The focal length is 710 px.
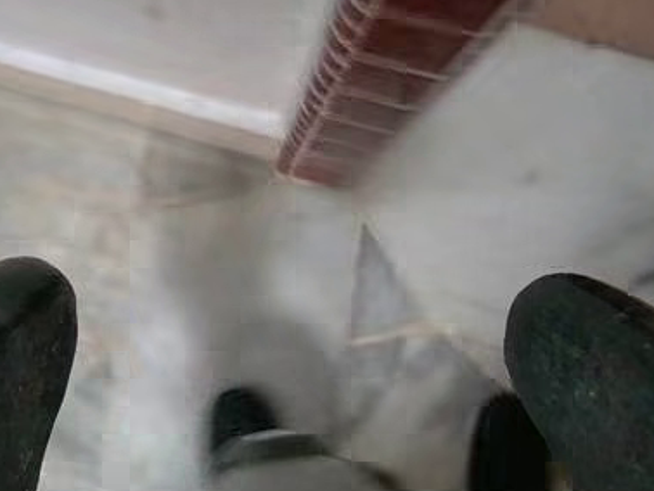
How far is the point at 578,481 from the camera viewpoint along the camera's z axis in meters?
0.091

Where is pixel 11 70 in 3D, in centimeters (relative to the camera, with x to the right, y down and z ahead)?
(-27.2, -15.2, 57.6)

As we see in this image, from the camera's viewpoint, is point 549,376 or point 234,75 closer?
point 549,376

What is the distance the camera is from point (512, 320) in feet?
0.353

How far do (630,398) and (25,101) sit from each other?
66.8 centimetres

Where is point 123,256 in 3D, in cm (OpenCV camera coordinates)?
(-19.2, 1.1, 64.5)

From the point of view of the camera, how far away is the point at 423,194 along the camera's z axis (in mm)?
693

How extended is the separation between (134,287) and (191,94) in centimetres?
19.5

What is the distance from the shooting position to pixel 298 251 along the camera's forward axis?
670 mm

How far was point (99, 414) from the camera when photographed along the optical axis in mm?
629

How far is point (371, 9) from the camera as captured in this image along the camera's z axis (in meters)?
0.284

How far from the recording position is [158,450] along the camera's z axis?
63.4 cm

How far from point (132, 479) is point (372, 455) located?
22.3cm

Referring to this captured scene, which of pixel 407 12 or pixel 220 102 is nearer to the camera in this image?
pixel 407 12

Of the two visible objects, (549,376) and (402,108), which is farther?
(402,108)

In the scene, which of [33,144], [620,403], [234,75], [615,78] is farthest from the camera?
[615,78]

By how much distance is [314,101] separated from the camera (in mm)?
438

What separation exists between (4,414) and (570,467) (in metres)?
0.069

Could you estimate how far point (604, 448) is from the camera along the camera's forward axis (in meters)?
0.085

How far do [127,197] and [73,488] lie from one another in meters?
0.273

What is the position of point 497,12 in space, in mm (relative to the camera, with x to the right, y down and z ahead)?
(60, -83, 256)

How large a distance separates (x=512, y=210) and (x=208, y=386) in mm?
339

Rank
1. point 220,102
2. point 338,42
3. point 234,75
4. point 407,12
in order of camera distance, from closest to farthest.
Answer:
point 407,12
point 338,42
point 234,75
point 220,102
